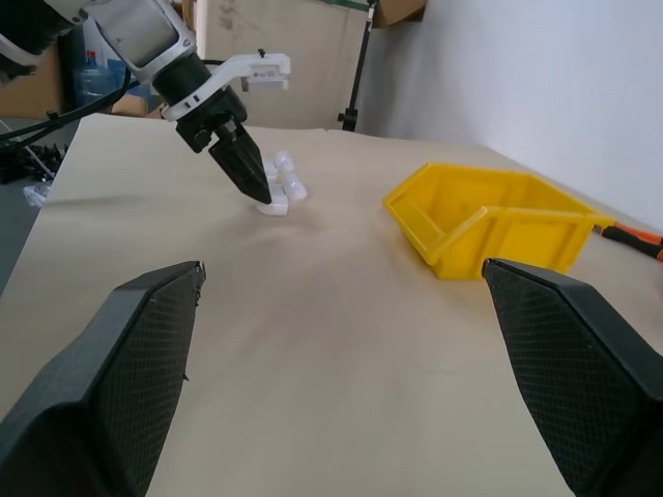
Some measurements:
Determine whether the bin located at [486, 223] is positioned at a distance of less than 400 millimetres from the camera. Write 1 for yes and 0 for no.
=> 1
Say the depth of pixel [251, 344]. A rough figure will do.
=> Looks like 258 millimetres.
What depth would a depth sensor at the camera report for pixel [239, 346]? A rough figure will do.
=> It's about 255 millimetres away.
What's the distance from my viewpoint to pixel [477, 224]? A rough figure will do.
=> Roughly 333 millimetres.
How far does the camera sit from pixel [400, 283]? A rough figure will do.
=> 356 millimetres or so.
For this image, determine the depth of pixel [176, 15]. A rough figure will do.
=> Close to 322 millimetres.
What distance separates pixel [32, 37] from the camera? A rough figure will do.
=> It's 295 millimetres away.
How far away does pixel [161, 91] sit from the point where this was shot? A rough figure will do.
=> Depth: 338 millimetres.
